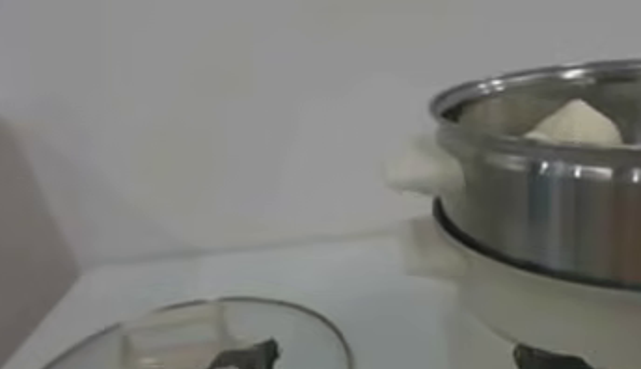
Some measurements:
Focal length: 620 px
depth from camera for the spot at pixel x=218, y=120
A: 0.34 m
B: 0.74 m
B
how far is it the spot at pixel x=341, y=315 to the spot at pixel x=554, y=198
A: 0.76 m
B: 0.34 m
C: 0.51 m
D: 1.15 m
B
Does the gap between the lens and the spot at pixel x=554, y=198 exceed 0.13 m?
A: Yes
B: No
A
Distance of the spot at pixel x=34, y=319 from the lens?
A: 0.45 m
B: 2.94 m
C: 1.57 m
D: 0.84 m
D
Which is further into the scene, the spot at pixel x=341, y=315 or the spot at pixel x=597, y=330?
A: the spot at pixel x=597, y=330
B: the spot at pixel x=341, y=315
B
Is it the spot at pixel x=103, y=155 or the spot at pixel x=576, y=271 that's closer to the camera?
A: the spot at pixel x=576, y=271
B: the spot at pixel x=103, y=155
A
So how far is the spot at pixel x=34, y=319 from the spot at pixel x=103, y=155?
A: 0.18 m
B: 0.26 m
B
